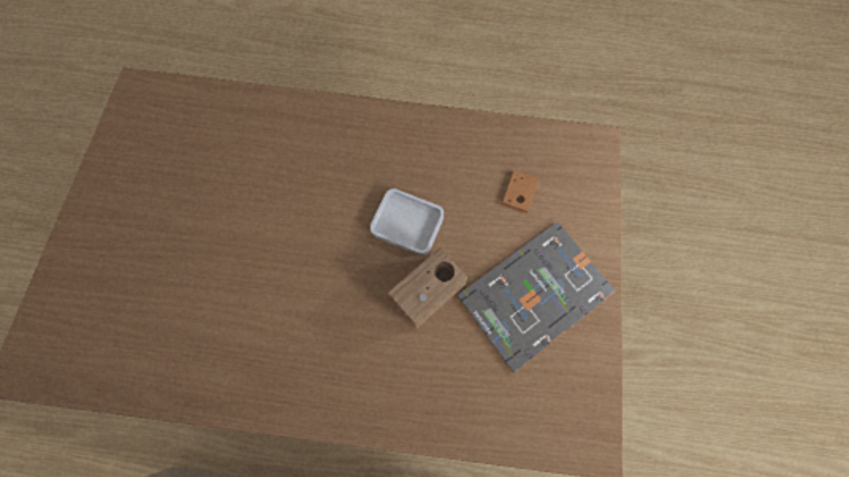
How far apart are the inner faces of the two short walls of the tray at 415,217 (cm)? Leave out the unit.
11.3
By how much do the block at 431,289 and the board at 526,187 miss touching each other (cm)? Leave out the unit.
16.6
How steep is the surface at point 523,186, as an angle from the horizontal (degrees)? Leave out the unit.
1
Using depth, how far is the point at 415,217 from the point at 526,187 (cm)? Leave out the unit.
23.2
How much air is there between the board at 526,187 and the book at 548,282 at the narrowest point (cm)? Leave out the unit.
5.0
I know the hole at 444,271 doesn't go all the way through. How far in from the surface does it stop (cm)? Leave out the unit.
5.2
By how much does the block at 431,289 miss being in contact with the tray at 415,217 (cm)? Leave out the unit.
2.1
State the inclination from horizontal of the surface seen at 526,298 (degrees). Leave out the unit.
0
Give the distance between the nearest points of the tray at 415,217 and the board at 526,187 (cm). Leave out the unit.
12.0
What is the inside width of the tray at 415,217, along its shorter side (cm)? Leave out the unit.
9.1
